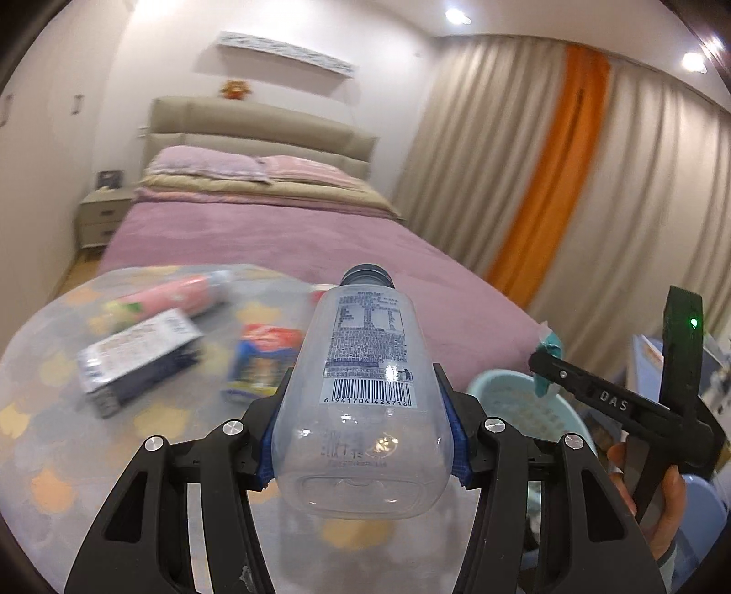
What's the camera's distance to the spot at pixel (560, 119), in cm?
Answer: 132.7
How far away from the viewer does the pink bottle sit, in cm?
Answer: 25.6
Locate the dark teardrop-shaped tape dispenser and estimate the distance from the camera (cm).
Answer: no dark teardrop-shaped tape dispenser in view
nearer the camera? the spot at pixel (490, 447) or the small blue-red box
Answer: spot at pixel (490, 447)
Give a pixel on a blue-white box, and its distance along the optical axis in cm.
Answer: (136, 360), 18.0 centimeters
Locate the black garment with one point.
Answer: black garment not visible
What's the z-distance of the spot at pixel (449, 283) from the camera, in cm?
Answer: 124.2
